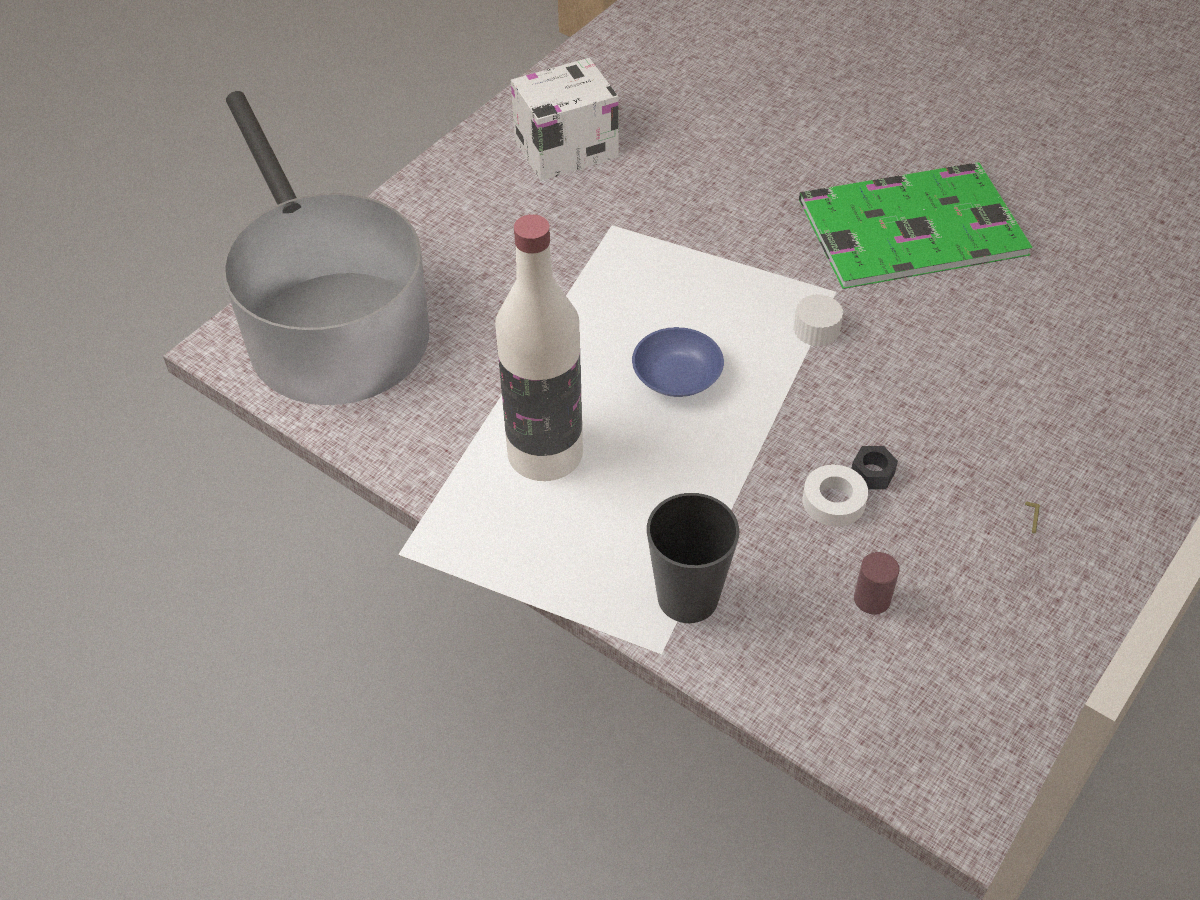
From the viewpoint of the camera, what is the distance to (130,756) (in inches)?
82.43

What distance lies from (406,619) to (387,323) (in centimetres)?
91.5

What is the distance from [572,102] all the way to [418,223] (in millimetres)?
225

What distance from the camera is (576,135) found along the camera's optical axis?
1.661m

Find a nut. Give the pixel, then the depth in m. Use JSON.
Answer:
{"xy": [879, 460], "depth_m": 1.410}

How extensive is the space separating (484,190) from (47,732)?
109.1cm

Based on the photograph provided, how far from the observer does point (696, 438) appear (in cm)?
144.0

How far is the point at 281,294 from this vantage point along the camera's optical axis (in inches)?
61.77

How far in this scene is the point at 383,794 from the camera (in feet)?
6.735

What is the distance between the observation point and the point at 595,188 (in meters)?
1.682

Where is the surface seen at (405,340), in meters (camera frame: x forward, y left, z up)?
(1.459, 0.199, 0.112)

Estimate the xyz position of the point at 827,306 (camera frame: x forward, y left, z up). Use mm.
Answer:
(1516, -242, 153)

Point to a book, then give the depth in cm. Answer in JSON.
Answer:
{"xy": [913, 225], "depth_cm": 161.9}

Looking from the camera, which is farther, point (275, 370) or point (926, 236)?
point (926, 236)

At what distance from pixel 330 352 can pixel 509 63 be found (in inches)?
74.41

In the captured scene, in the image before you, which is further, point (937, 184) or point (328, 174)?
point (328, 174)

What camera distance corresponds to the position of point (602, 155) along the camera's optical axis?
1702mm

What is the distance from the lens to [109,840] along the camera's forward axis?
2012mm

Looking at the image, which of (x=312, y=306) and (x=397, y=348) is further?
(x=312, y=306)
